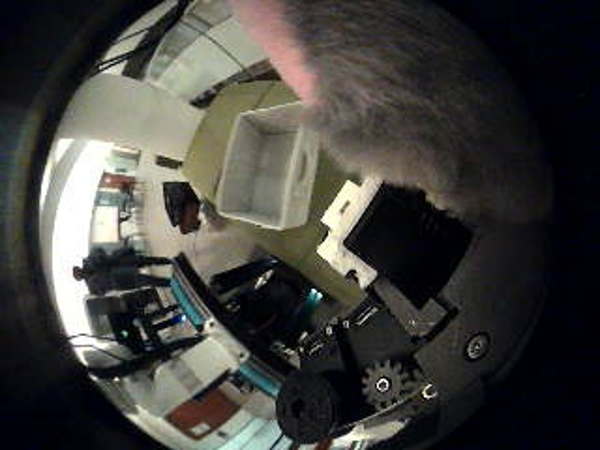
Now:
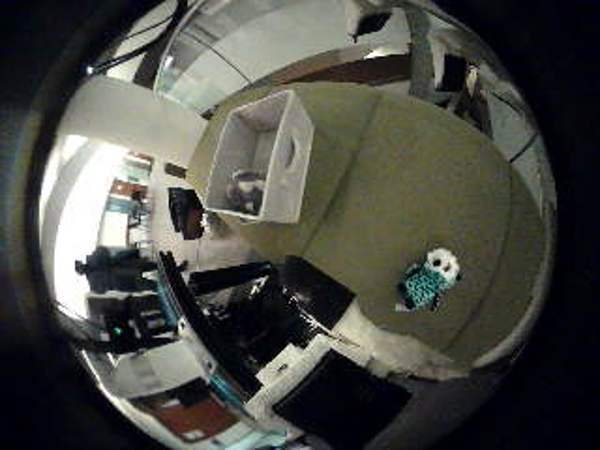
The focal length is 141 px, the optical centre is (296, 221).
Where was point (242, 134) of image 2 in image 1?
[250, 136]
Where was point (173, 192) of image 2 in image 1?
[169, 186]
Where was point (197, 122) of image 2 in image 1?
[192, 115]
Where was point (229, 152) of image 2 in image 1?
[238, 156]
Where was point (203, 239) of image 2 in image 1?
[199, 232]
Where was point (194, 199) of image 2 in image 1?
[188, 192]
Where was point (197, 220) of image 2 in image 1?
[194, 214]
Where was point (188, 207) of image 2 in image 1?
[185, 202]
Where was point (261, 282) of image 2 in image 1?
[267, 275]
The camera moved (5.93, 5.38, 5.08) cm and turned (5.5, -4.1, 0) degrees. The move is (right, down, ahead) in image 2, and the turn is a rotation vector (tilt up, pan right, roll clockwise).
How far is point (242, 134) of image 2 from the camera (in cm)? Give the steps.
Match in image 1: (250, 136)
Lens distortion: too large to triangulate
Depth ≈ 43.6 cm
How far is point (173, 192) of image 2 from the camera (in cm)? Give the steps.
Match in image 1: (169, 186)
Lens distortion: too large to triangulate
Depth ≈ 99.0 cm
